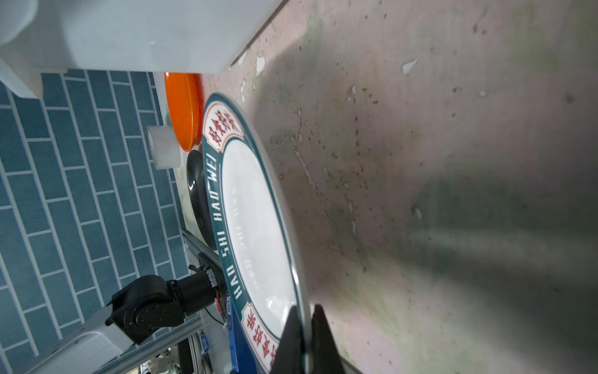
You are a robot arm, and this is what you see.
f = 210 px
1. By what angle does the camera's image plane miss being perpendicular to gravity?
Roughly 52°
